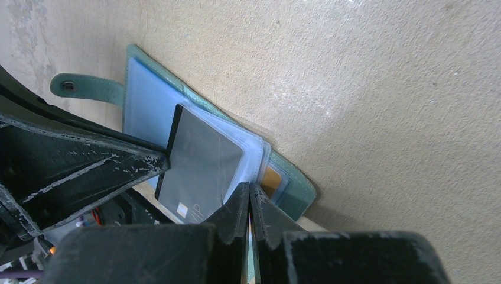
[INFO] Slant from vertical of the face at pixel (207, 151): 84 deg
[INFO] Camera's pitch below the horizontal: 48 deg
